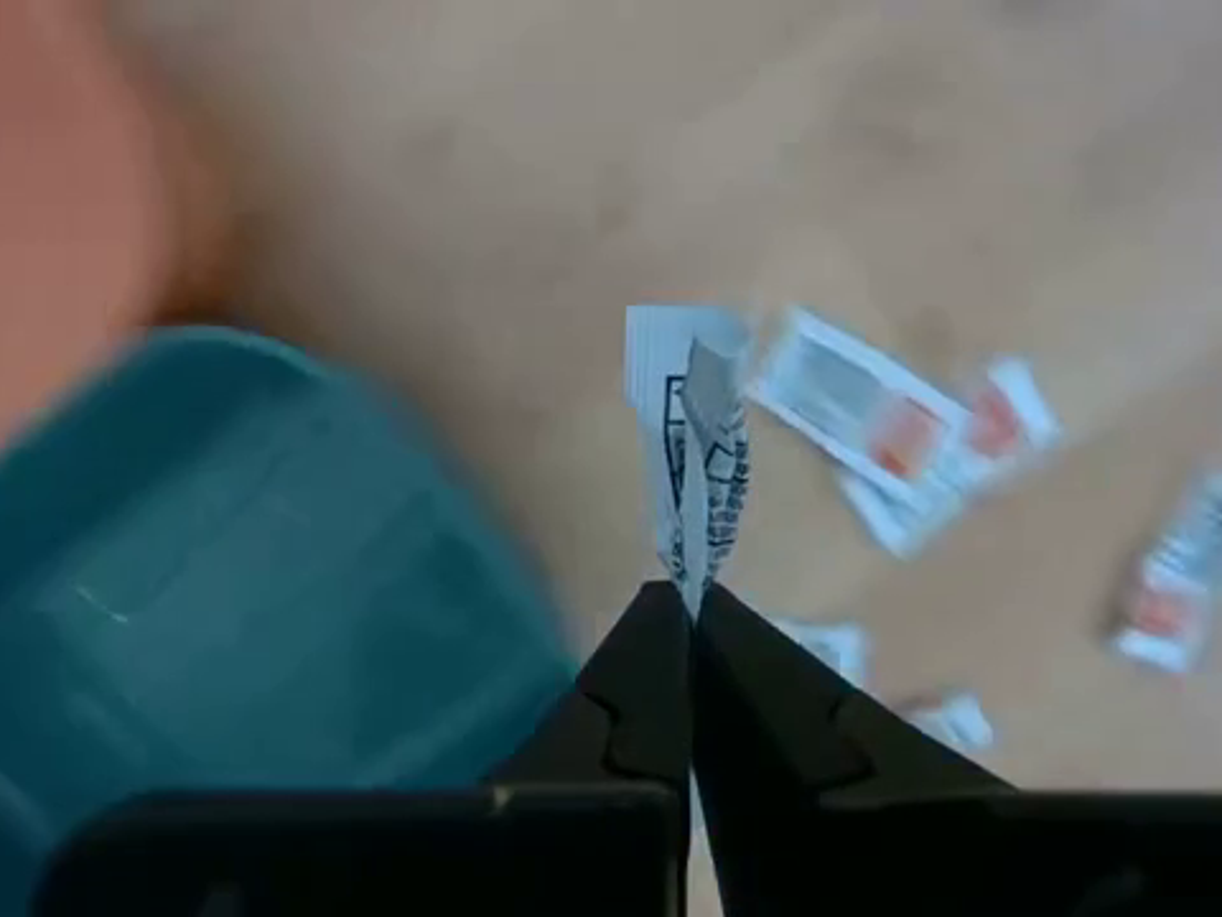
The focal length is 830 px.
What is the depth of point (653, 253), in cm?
22.2
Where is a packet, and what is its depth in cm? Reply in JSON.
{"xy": [1169, 610], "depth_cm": 25.6}
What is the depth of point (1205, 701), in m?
0.265
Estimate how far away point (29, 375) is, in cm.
21.9
